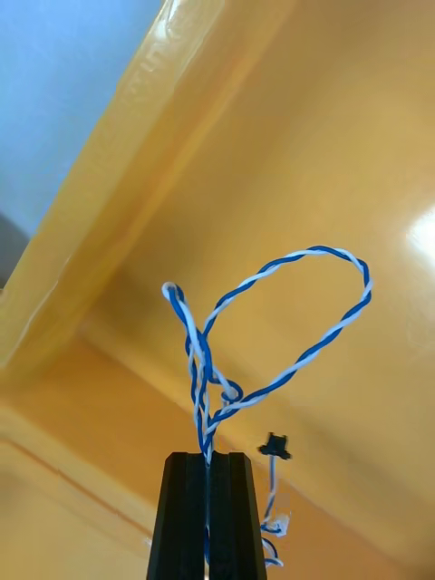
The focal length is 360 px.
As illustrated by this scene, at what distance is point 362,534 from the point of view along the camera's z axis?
0.773 ft

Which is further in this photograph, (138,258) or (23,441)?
(138,258)

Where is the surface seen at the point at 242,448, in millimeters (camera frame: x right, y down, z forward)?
(21, 100, 226)

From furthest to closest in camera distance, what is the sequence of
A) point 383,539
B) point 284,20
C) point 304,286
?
point 383,539
point 304,286
point 284,20

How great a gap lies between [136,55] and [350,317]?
0.151m

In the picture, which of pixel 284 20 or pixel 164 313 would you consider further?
pixel 164 313

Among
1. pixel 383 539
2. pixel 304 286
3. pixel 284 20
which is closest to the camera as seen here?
pixel 284 20

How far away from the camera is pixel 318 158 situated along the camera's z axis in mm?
164

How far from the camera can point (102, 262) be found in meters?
0.183

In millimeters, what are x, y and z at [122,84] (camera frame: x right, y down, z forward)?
(-26, -62, 108)

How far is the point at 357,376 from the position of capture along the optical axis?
197 mm

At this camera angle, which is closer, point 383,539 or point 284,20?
point 284,20

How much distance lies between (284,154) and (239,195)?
2.8 centimetres

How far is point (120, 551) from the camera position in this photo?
10.82 inches

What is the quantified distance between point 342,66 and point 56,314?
0.167 meters

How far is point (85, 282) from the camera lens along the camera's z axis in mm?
174

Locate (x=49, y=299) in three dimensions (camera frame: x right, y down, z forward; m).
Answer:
(-0.062, 0.004, 0.137)

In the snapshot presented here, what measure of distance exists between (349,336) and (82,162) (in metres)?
0.153

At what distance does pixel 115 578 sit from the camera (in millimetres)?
287

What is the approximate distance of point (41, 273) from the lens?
0.132 m

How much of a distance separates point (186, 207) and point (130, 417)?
0.384 ft

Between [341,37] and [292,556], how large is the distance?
0.259 metres

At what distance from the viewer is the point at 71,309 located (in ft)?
0.607
